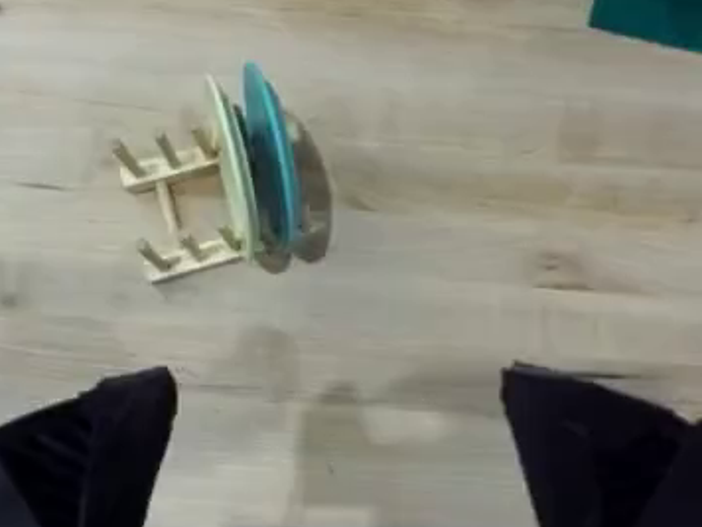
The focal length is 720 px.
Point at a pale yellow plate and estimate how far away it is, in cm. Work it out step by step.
Pixel: (235, 166)
Edge pixels: (218, 85), (253, 258)
Span in pixels = sqrt((253 - 218)**2 + (258 - 85)**2) = 177 px
Physical span ~ 9.9 cm
Depth = focal length * physical span / span in pixels = 720 * 9.9 / 177 = 40.3 cm
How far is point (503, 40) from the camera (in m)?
0.521
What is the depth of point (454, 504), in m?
0.484
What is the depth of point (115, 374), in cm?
49.5
